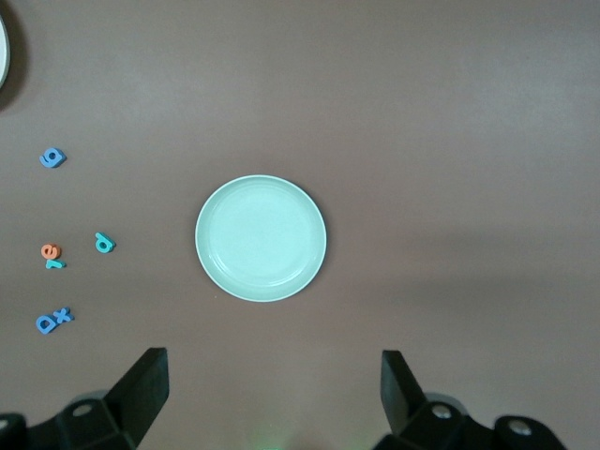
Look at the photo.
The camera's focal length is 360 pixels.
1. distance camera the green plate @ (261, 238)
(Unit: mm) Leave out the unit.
571
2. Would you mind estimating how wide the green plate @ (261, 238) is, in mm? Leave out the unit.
201
